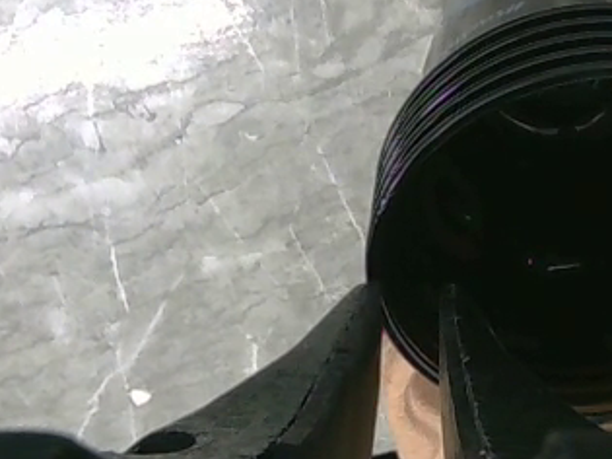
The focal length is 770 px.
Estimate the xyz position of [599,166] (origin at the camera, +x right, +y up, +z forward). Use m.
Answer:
(0.080, 0.017, 0.200)

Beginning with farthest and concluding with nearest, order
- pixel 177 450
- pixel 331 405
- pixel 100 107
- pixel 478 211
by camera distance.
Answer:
pixel 100 107 > pixel 478 211 > pixel 331 405 > pixel 177 450

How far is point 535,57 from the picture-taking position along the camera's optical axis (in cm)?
13.7

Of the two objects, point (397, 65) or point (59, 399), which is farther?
point (59, 399)

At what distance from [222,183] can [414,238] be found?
116 millimetres

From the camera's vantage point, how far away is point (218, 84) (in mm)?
252

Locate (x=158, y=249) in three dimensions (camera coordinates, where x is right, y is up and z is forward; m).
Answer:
(-0.053, -0.007, 0.293)

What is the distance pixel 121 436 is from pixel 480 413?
298 millimetres

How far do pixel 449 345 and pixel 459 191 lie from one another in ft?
0.28

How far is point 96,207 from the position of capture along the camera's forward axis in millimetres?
282

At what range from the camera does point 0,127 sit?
26.4cm

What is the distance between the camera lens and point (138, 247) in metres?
0.29

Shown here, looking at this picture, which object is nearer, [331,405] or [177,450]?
[177,450]

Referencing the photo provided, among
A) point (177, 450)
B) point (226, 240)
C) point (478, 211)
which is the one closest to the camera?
point (177, 450)

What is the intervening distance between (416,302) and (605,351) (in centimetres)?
4.9

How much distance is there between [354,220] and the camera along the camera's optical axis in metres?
0.28

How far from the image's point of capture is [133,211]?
28.3 cm

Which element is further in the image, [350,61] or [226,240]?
[226,240]

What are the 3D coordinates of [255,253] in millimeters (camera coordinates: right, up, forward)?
(-18, -9, 293)

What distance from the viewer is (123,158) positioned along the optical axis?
0.885ft

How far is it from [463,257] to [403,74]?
0.270 feet

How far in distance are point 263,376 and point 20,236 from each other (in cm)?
21.3

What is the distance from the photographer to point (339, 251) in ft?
0.95
